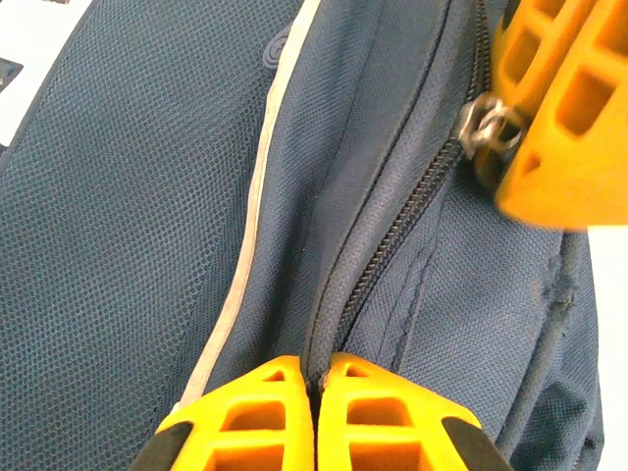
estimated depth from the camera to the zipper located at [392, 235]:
88 millimetres
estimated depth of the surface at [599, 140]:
64 millimetres
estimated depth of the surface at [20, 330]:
127 millimetres
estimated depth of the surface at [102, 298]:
127 millimetres
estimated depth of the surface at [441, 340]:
103 millimetres
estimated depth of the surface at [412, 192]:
88 millimetres
